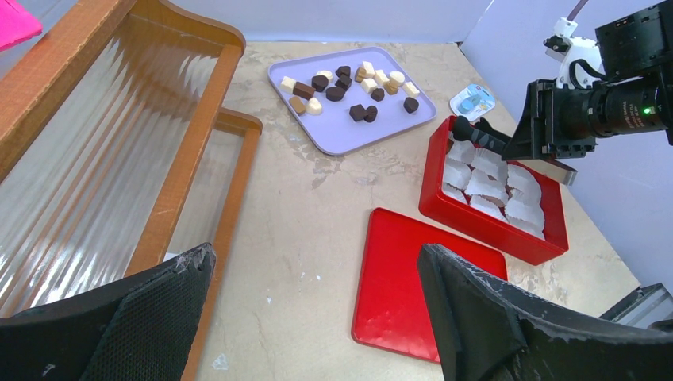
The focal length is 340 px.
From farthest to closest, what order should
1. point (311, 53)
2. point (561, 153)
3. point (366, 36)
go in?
point (366, 36) > point (311, 53) > point (561, 153)

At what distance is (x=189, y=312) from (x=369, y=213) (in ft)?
1.398

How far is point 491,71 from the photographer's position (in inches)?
35.62

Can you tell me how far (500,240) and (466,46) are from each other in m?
0.643

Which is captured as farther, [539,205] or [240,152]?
[539,205]

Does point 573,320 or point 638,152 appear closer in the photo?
point 573,320

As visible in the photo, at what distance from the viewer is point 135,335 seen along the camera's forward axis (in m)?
0.088

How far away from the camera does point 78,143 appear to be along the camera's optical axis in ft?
1.405

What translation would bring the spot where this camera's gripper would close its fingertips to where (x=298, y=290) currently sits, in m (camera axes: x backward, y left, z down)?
(-0.288, 0.048, 0.098)

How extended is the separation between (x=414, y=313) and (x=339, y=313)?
109 mm

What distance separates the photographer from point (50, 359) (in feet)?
0.202

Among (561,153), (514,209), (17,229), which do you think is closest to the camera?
(17,229)

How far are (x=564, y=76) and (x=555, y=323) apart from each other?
18.07 inches

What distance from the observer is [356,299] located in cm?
45.2

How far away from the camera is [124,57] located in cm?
41.4

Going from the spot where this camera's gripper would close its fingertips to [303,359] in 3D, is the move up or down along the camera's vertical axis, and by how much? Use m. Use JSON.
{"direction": "down", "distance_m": 0.169}

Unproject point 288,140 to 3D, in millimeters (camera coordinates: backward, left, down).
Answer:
(-556, 87, -88)

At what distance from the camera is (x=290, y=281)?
1.440ft

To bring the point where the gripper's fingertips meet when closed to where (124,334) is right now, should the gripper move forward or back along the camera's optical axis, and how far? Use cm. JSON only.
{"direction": "back", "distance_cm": 6.5}

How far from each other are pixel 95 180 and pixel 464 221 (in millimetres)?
524

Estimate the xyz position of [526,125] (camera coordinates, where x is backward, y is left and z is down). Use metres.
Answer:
(-0.458, -0.250, -0.093)

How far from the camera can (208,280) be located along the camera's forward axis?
0.141 meters

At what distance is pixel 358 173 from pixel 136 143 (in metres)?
0.327

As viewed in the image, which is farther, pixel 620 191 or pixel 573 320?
pixel 620 191

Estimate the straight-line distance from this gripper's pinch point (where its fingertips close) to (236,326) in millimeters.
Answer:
297

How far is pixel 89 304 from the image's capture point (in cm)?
7.9

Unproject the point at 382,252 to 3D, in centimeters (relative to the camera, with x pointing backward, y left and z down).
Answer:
(-50.1, -5.9, 8.6)
